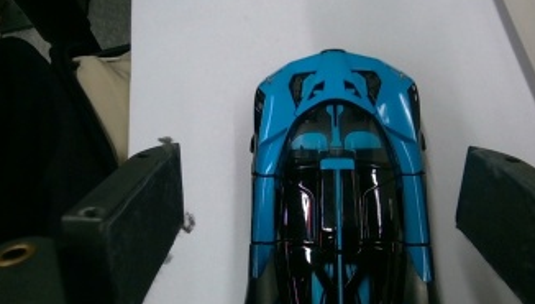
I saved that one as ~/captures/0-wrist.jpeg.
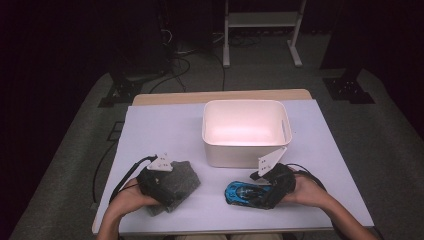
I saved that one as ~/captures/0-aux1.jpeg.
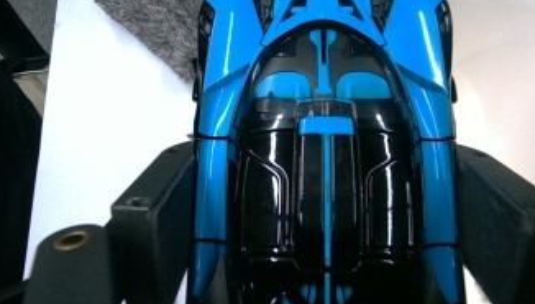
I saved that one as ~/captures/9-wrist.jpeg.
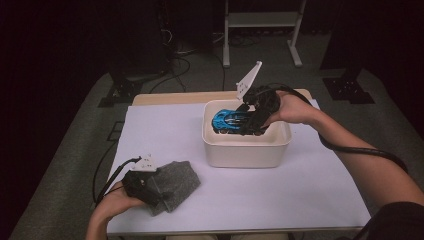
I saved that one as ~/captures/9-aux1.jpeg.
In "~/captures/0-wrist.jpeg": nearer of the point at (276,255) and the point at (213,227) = The point at (276,255).
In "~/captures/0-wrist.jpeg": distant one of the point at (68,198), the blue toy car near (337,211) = The point at (68,198).
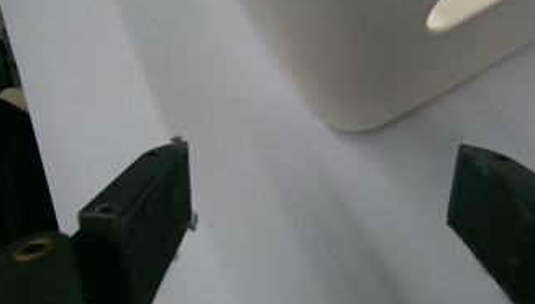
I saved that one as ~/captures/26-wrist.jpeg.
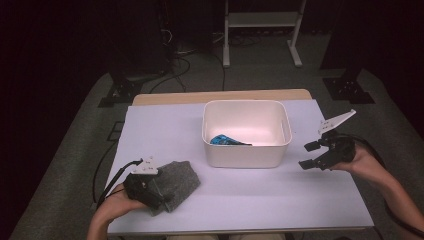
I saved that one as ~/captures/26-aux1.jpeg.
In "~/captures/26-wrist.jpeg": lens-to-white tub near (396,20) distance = 12.2 cm.
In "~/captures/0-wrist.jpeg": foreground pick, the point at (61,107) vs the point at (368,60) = The point at (368,60).
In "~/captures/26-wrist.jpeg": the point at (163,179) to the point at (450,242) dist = 16.3 cm.
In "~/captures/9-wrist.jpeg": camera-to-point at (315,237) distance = 7.8 cm.
